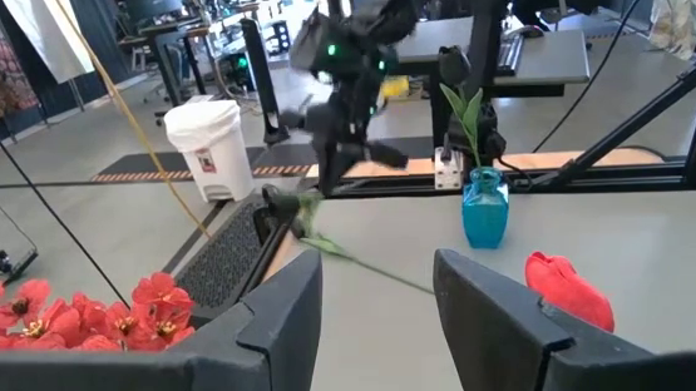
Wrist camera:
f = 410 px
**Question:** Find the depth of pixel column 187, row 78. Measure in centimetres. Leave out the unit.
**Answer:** 427.5

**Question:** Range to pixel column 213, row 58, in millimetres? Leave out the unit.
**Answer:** 4063

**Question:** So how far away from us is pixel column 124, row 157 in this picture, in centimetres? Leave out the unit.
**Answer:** 360.0

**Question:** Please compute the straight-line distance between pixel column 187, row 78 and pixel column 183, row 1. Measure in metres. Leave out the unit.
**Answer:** 0.821

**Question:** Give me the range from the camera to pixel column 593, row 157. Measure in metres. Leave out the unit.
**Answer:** 0.715

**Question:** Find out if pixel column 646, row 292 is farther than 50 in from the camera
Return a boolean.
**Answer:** False

